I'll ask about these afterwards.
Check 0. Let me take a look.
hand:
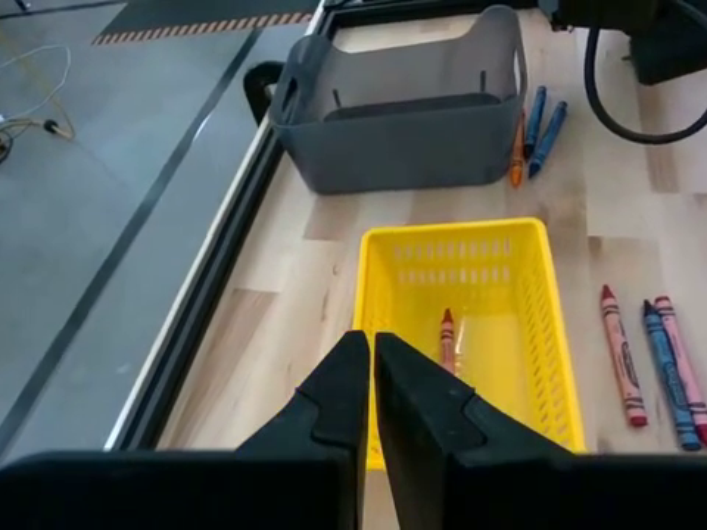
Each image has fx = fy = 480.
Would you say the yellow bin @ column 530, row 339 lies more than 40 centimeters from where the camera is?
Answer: no
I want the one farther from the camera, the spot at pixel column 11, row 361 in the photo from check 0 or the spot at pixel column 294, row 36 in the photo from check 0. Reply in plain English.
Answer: The spot at pixel column 294, row 36 in the photo from check 0, I'd say.
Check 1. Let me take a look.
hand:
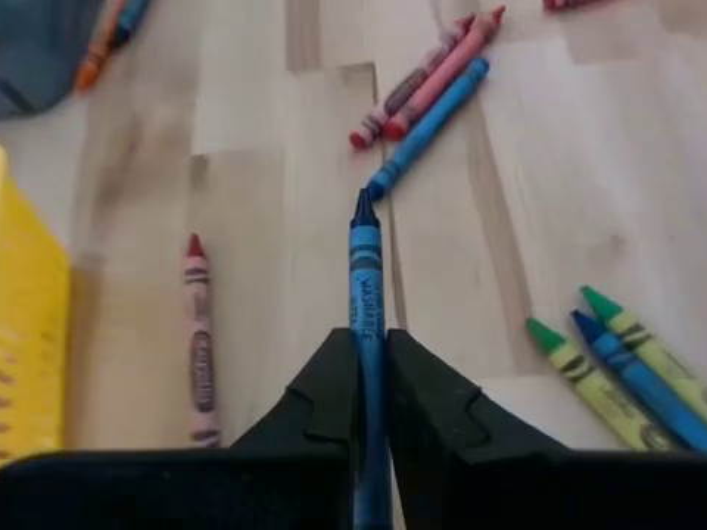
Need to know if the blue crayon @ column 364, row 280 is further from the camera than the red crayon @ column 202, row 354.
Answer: no
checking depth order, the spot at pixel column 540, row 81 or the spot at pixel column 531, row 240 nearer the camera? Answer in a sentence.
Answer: The spot at pixel column 531, row 240 is closer.
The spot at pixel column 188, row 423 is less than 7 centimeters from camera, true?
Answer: no
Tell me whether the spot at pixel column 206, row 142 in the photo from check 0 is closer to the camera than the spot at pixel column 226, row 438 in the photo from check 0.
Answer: no
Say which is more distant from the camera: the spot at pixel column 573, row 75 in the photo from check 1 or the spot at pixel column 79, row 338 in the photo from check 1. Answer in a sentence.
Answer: The more distant is the spot at pixel column 573, row 75 in the photo from check 1.
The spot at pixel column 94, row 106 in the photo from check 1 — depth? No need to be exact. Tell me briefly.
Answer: 23 centimeters.
